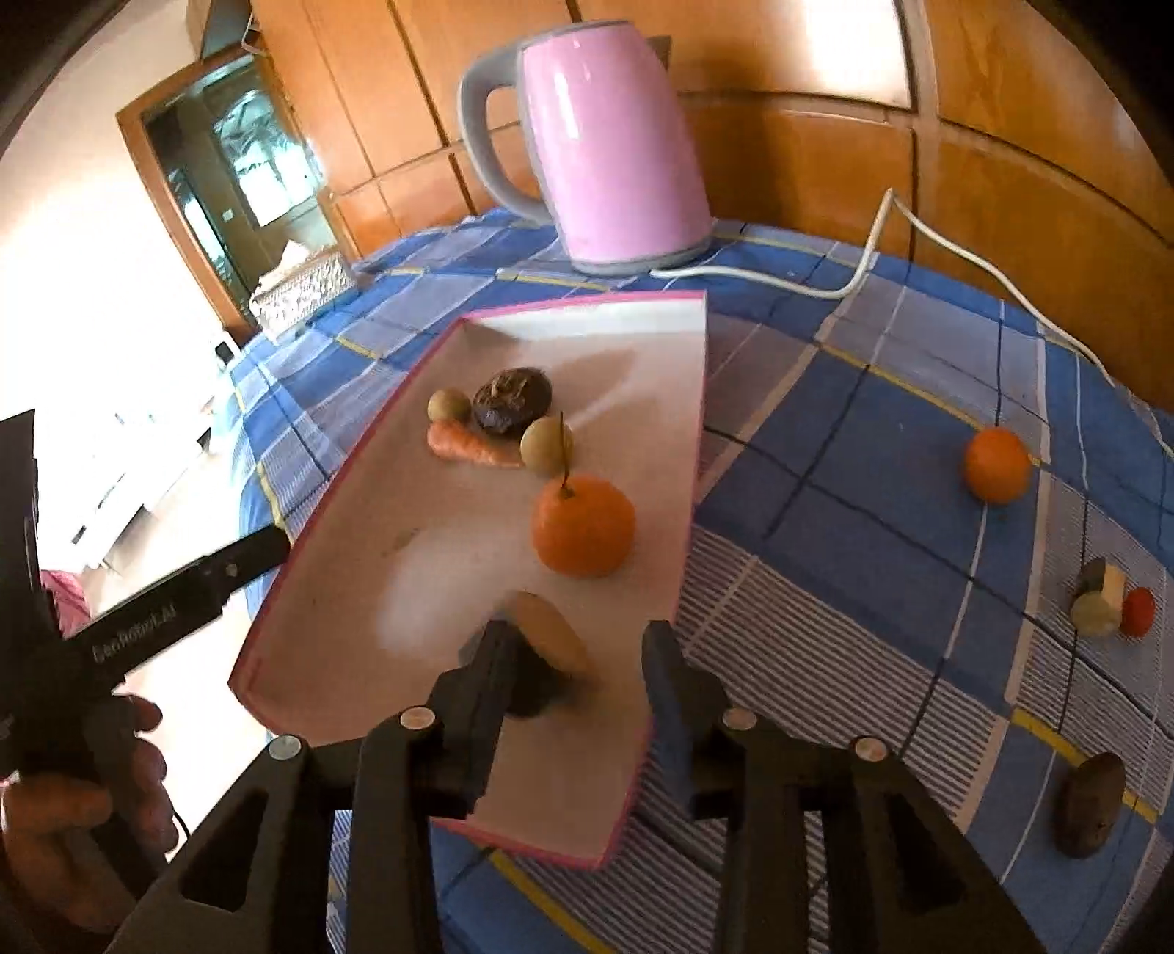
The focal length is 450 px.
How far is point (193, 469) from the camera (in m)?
1.673
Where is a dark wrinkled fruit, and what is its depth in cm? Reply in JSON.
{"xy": [515, 395], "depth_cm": 23.2}
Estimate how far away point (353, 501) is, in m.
0.232
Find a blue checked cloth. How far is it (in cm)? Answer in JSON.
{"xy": [853, 594], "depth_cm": 15.0}
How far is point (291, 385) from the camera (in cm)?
42.0
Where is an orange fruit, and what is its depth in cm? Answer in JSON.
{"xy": [580, 525], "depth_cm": 15.7}
